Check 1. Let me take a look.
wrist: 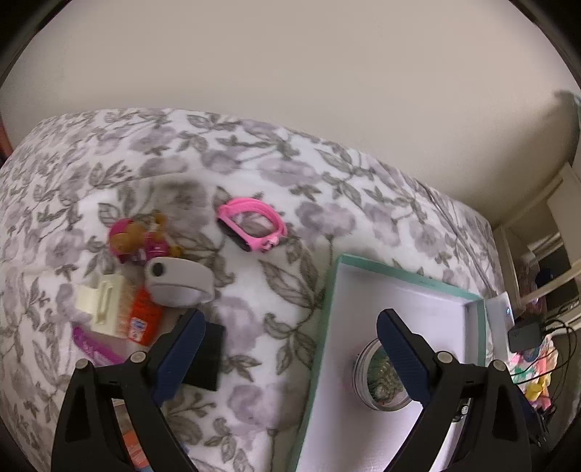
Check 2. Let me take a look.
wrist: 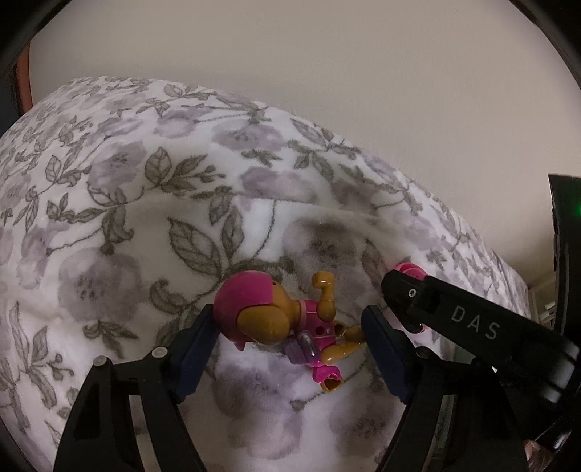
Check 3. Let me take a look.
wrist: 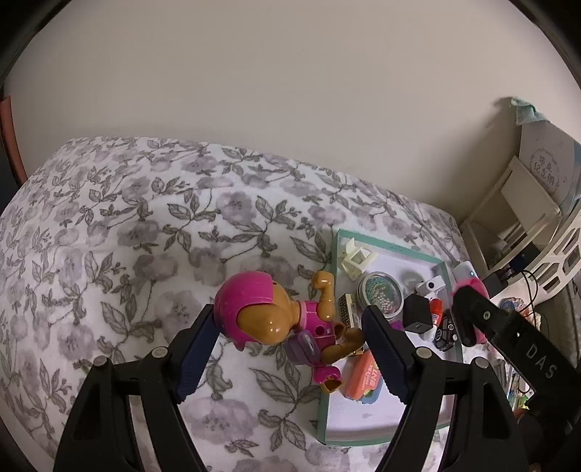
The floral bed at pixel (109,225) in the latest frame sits 0.278 m from the camera.
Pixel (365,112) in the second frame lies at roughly 0.240 m from the camera.
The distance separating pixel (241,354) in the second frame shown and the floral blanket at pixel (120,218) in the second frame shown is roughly 0.128 m.
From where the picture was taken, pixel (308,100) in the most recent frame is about 0.384 m away.
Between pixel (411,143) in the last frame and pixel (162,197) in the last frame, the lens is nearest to pixel (162,197) in the last frame.
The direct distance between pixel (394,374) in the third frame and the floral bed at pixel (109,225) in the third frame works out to 0.406 m.
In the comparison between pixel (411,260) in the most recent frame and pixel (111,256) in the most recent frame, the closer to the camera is pixel (111,256) in the most recent frame.
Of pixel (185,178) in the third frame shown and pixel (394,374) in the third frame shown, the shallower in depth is pixel (394,374) in the third frame shown.
